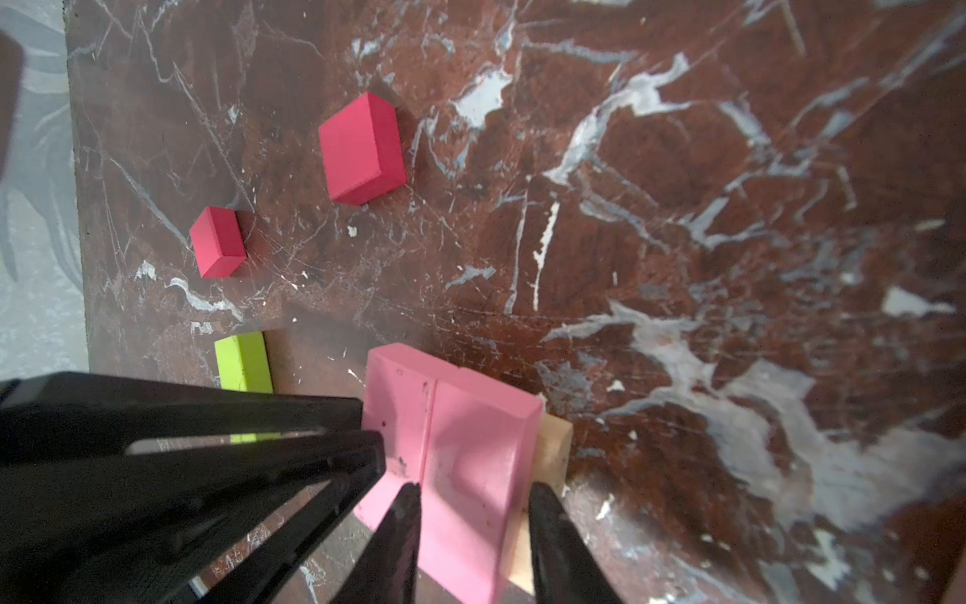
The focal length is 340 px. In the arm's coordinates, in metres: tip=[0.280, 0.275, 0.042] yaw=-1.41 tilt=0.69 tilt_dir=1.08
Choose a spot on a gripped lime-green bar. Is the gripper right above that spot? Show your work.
Gripped lime-green bar: at (239, 351)
Going straight down, the gripper lands at: (471, 494)
Offset right in the picture ≈ -0.163 m
Offset up in the picture ≈ 0.020 m
Picture right, in the arm's axes = (cos(yaw), sin(yaw)) = (cos(-1.41), sin(-1.41)) = (0.160, -0.987)
Picture up, in the arm's axes = (-sin(yaw), cos(yaw)) = (0.987, 0.160)
Move = offset right × picture right + offset up × picture up = -0.163 × (0.160, -0.987) + 0.020 × (0.987, 0.160) = (-0.006, 0.164) m
Target = tip + move = (0.280, 0.275) + (-0.006, 0.164) = (0.274, 0.439) m
Distance to move = √((-0.006)² + 0.164²) = 0.164 m
Lined up (within 0.02 m)? 0.164 ≥ 0.02, so no
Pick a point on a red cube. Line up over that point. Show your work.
Red cube: at (360, 143)
Going straight down, the gripper lands at: (471, 494)
Offset right in the picture ≈ -0.057 m
Offset up in the picture ≈ 0.105 m
Picture right, in the arm's axes = (cos(yaw), sin(yaw)) = (cos(-1.41), sin(-1.41)) = (0.160, -0.987)
Picture up, in the arm's axes = (-sin(yaw), cos(yaw)) = (0.987, 0.160)
Move = offset right × picture right + offset up × picture up = -0.057 × (0.160, -0.987) + 0.105 × (0.987, 0.160) = (0.095, 0.073) m
Target = tip + move = (0.280, 0.275) + (0.095, 0.073) = (0.375, 0.348) m
Distance to move = √(0.095² + 0.073²) = 0.120 m
Lined up before moving (within 0.02 m)? 0.120 ≥ 0.02, so no
